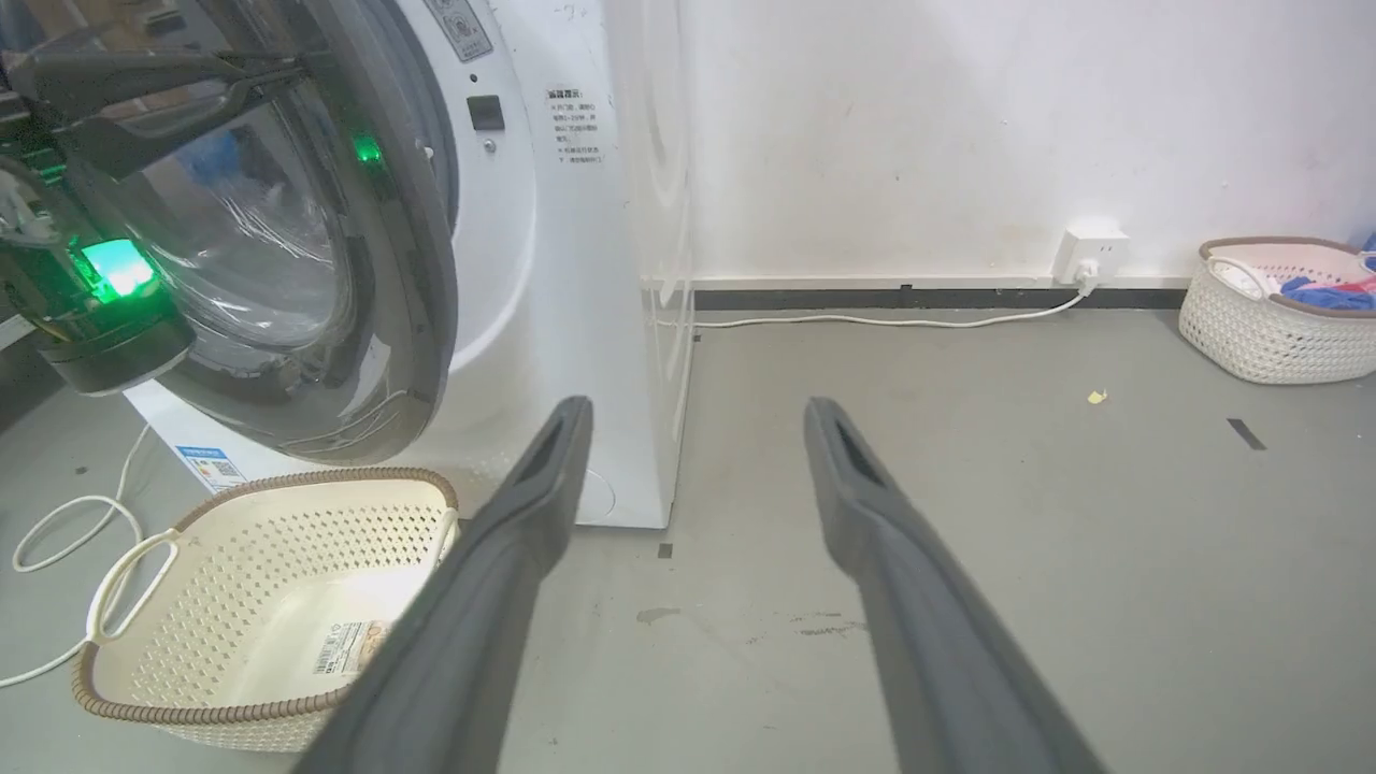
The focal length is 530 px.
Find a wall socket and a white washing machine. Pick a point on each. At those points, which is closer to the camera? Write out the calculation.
Wall socket: pixel (1091, 243), depth ≈ 88.0 cm
White washing machine: pixel (513, 184), depth ≈ 39.3 cm
Comparison: 39.3 < 88.0
Answer: white washing machine
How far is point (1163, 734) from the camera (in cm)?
44.7
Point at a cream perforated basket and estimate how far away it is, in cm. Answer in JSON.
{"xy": [303, 557], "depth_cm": 60.2}
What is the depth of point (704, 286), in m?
1.007
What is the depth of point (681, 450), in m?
0.754
